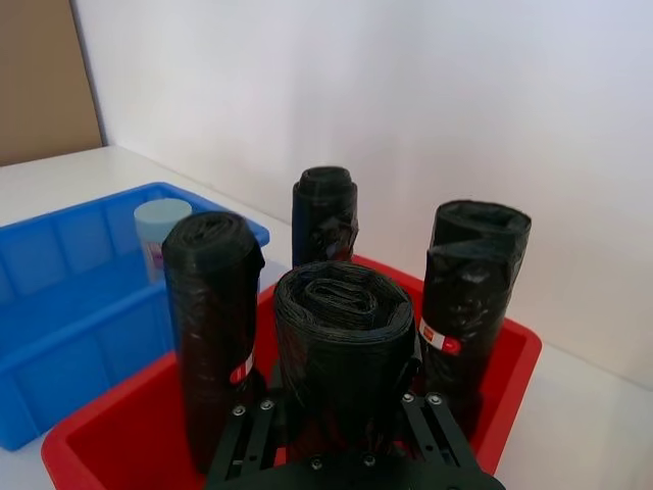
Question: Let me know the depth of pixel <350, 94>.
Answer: 394 mm

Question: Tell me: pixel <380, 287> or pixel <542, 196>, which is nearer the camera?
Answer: pixel <380, 287>

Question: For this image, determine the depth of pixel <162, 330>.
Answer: 306 mm

